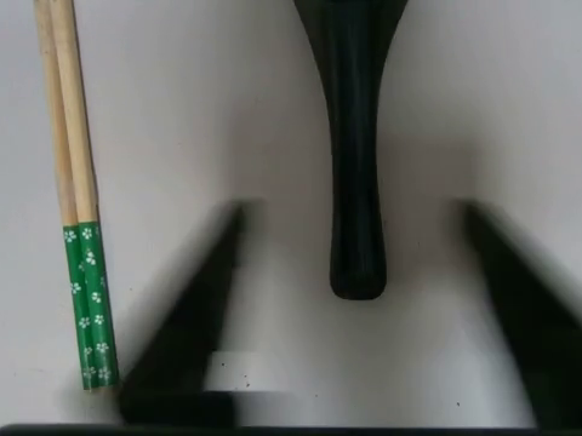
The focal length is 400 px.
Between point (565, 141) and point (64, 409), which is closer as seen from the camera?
point (565, 141)

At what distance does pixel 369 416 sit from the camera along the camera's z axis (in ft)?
0.54

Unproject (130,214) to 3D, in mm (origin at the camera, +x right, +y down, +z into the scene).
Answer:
(-69, -1, 176)

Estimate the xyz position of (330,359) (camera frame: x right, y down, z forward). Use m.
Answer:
(0.017, 0.060, 0.166)

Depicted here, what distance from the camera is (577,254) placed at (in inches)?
5.77

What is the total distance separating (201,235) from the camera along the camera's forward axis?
0.560 ft

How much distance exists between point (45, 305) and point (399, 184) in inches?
6.49

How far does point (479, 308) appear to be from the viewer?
0.15 m

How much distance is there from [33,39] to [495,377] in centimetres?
24.0

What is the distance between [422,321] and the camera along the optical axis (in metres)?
0.16

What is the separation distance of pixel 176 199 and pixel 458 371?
0.454ft

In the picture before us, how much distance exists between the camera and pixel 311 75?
0.16m

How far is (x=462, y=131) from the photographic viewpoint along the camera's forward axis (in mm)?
149

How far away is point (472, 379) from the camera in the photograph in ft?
0.52

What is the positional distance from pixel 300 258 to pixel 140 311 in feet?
0.25
